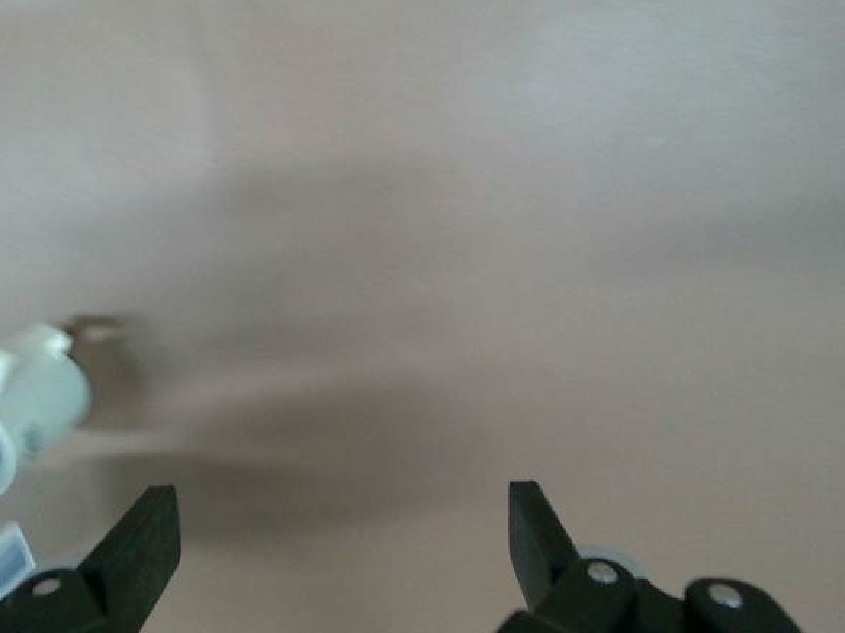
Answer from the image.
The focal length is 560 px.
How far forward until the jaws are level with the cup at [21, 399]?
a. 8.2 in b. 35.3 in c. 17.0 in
a. 8.2 in
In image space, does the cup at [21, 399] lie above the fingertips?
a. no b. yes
b. yes
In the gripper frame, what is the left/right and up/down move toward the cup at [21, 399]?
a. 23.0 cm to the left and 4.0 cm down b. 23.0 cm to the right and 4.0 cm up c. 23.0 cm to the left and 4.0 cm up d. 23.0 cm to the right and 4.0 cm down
a. 23.0 cm to the left and 4.0 cm down
